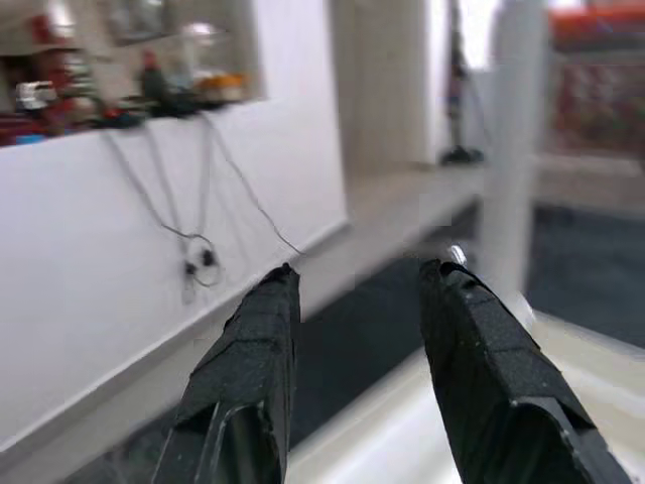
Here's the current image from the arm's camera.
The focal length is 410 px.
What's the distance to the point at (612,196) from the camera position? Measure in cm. 81.7
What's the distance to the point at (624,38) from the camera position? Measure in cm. 77.6
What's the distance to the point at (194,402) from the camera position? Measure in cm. 5.9
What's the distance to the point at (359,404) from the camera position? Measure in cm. 30.5
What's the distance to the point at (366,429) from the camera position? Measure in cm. 28.0
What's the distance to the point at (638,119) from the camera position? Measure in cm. 79.1
